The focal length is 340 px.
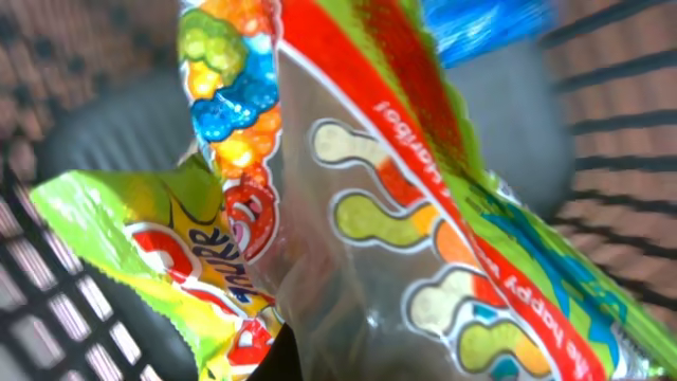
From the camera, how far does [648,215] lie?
0.731ft

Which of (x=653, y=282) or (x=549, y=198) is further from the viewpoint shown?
(x=549, y=198)

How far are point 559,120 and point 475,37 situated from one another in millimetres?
102

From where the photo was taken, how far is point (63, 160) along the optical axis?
0.229m

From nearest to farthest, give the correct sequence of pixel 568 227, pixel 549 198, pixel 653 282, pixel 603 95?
1. pixel 653 282
2. pixel 603 95
3. pixel 568 227
4. pixel 549 198

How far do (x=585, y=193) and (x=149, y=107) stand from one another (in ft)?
1.089

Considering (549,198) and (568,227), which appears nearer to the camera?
(568,227)

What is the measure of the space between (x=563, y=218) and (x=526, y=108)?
0.310 feet

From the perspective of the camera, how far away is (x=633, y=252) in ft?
0.703

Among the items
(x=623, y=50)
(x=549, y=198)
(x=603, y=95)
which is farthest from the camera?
(x=549, y=198)

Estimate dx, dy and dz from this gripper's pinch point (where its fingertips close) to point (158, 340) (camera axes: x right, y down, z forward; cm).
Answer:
(-13.2, 7.5, 15.4)

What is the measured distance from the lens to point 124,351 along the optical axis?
0.720ft

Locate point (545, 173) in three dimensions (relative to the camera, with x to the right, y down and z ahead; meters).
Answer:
(0.173, -0.016, 0.287)

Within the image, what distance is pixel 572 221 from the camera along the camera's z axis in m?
0.264

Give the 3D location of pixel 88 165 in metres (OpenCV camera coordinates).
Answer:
(-0.173, -0.018, 0.234)

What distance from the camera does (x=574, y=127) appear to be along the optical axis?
0.269 m

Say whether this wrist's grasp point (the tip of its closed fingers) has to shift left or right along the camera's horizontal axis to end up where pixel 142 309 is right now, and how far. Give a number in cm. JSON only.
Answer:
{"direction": "left", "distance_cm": 14.3}

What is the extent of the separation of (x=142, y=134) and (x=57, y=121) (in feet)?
0.156

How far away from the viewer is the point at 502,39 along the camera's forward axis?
25.0 centimetres

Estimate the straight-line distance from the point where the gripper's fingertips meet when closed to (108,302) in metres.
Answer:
0.208

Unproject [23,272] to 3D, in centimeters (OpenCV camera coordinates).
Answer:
(-17.1, 4.4, 18.4)

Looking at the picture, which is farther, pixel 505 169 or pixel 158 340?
pixel 505 169

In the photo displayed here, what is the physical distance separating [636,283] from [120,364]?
0.314m

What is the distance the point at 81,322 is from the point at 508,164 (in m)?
0.322

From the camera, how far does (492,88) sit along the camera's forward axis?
0.277m

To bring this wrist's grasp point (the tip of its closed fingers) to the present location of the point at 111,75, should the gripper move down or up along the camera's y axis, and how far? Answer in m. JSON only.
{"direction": "up", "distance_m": 0.108}

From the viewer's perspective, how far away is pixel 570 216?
26.8 centimetres
